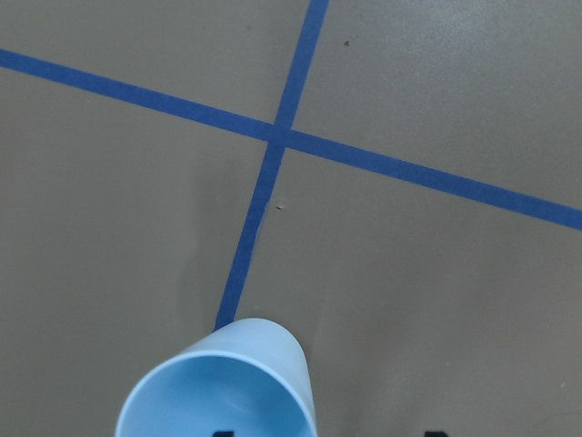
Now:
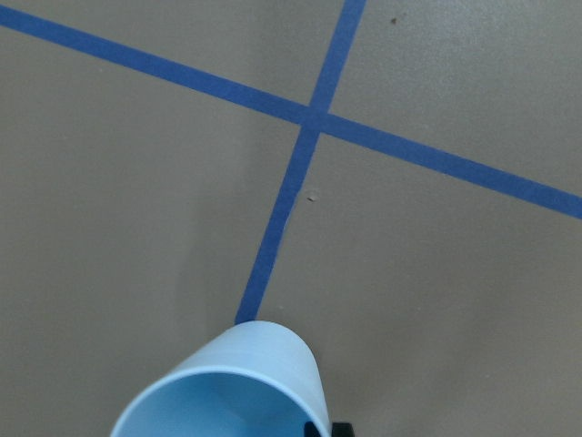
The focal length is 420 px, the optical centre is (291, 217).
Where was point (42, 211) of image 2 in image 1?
[43, 229]
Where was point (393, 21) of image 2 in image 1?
[346, 44]
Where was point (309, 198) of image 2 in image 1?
[278, 207]
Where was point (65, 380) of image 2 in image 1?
[69, 379]
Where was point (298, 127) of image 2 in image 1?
[265, 143]
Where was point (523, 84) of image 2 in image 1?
[467, 94]
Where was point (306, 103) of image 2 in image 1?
[272, 121]
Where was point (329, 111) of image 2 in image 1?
[292, 128]
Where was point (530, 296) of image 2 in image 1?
[485, 289]
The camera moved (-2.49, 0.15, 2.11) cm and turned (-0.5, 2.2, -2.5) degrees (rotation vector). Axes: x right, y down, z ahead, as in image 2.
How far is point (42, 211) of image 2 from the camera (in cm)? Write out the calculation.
Match in image 1: (43, 229)
Lens distortion: small
With the camera's turn undone = (43, 229) rotated by (0.5, -2.2, 2.5) degrees = (21, 214)
Parallax in x = 21 - 42 = -21 px
Pixels from centre = 21 - 291 = -270 px
Depth = (focal length · move right - pixels from centre · move ahead) / parallax = (420 · (-2.49) - (-270) · 2.11) / (-21) = (-1045.8 - (-569.7)) / (-21) = -476.1 / (-21) = 22.7 cm
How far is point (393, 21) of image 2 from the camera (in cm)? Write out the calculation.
Match in image 1: (346, 44)
Lens distortion: small
With the camera's turn undone = (346, 44) rotated by (0.5, -2.2, 2.5) degrees = (337, 43)
Parallax in x = 337 - 393 = -56 px
Pixels from centre = 337 - 291 = 46 px
Depth = (focal length · move right - pixels from centre · move ahead) / parallax = (420 · (-2.49) - 46 · 2.11) / (-56) = (-1045.8 - 97.06) / (-56) = -1142.86 / (-56) = 20.4 cm
